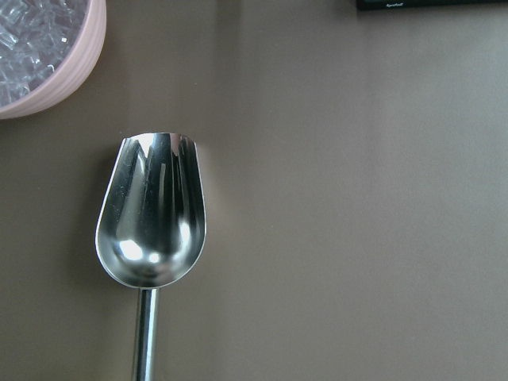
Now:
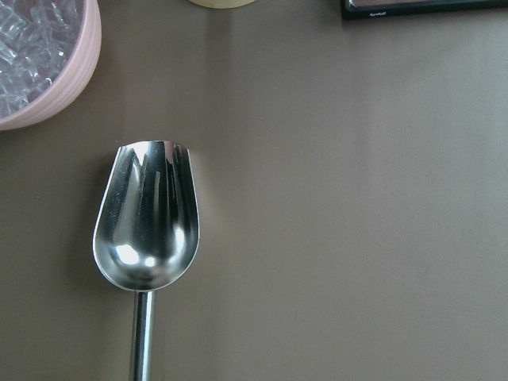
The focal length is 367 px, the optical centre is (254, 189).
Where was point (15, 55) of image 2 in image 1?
[16, 41]
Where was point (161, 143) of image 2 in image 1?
[167, 135]
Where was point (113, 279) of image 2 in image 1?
[116, 276]
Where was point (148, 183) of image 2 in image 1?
[153, 176]
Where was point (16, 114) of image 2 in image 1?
[17, 103]
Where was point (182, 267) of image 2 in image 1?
[187, 264]
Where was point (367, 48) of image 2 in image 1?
[382, 41]
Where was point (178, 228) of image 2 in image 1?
[183, 224]
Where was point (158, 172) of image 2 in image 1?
[163, 165]
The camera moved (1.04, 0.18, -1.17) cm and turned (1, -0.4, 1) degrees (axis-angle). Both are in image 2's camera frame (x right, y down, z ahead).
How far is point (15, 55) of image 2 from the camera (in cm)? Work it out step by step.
Same point in image 1: (16, 41)
Lens distortion: small
Without the rotation = (16, 41) rotated by (-1, 0.4, -1) degrees = (19, 53)
Parallax in x = 19 - 15 = 4 px, too small to triangulate
Depth by eye ≈ 33.4 cm
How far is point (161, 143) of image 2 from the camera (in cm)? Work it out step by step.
Same point in image 1: (167, 135)
Lens distortion: small
Without the rotation = (167, 135) rotated by (-1, 0.4, -1) degrees = (169, 143)
Parallax in x = 169 - 161 = 8 px, too small to triangulate
Depth by eye ≈ 37.1 cm
